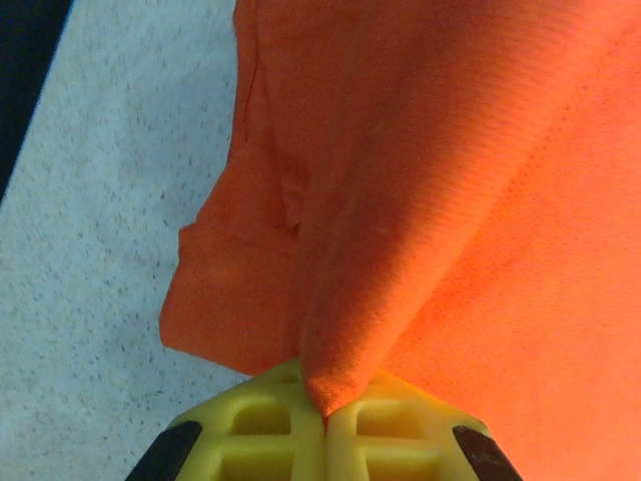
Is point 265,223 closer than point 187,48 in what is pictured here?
Yes

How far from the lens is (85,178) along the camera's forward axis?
28.3cm

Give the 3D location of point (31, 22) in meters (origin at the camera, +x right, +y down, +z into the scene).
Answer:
(-0.237, -0.178, 0.317)

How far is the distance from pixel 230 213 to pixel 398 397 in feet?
0.540

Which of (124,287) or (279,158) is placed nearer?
(279,158)

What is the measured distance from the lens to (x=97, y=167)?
279 mm

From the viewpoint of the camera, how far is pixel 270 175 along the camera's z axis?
209 millimetres

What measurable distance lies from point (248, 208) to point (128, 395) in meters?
0.146

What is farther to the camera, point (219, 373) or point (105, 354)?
point (105, 354)

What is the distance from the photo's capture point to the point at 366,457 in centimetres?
5.7

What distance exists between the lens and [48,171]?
0.990 ft

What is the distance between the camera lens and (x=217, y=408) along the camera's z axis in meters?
0.069

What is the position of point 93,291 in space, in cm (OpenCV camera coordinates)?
(-15.7, 3.5, 26.7)

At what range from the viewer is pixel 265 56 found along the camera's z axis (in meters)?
0.219

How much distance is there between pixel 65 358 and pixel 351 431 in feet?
0.933

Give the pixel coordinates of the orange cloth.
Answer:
[421, 200]

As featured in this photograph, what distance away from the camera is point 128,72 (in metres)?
0.277

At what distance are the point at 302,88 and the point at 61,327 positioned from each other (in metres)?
0.238
